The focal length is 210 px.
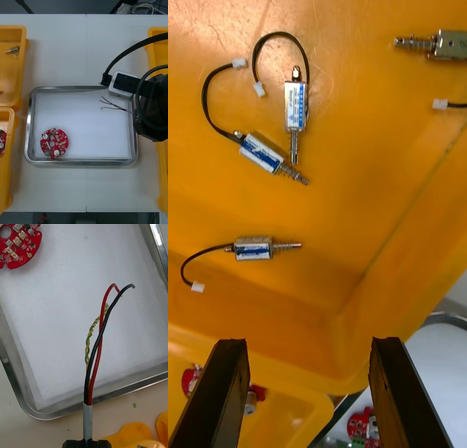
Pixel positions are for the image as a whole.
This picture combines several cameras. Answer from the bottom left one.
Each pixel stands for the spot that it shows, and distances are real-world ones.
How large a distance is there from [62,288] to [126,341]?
120 millimetres

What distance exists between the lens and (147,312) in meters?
0.30

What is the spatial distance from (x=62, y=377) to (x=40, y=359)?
0.141ft

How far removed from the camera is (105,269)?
0.985ft

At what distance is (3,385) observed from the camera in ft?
1.04

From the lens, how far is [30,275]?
302 mm

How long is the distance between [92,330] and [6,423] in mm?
198

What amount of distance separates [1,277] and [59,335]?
117 mm

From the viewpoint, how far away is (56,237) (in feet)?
0.98

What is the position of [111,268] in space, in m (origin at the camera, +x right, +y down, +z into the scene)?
(0.040, -0.097, 0.300)

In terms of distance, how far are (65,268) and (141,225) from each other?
0.404ft

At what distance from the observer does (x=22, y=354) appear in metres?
0.31

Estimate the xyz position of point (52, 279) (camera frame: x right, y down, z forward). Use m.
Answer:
(-0.045, -0.081, 0.301)

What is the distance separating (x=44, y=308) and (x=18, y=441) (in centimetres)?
21.3

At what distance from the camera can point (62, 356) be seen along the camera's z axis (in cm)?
30.6

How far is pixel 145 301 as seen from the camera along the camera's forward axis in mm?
301

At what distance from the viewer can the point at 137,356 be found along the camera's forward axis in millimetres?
304

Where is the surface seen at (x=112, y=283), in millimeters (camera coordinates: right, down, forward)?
(41, -76, 301)
